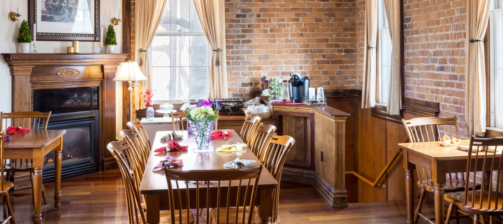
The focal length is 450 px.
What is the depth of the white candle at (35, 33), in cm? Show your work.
Opposite edges: (34, 23), (34, 44)
Actual size ≈ 25.7 cm
Size in pixels = 44 - 23 = 21 px
Distance from the camera = focal length · actual size / size in pixels = 450 · 25.7 / 21 = 550.7 cm
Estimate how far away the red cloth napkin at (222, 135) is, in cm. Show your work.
Opposite edges: (210, 135), (232, 134)
Actual size ≈ 21.3 cm
Size in pixels = √((232 - 210)² + (135 - 134)²) = 22 px
Distance from the camera = focal length · actual size / size in pixels = 450 · 21.3 / 22 = 435.7 cm
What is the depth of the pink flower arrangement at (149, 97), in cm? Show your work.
Opposite edges: (148, 88), (147, 107)
Actual size ≈ 26.7 cm
Size in pixels = √((148 - 147)² + (107 - 88)²) = 19 px
Distance from the camera = focal length · actual size / size in pixels = 450 · 26.7 / 19 = 632.4 cm
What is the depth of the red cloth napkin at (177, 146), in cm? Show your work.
Opposite edges: (168, 142), (187, 149)
Actual size ≈ 16.5 cm
Size in pixels = √((187 - 168)² + (149 - 142)²) = 20 px
Distance from the camera = focal length · actual size / size in pixels = 450 · 16.5 / 20 = 371.2 cm
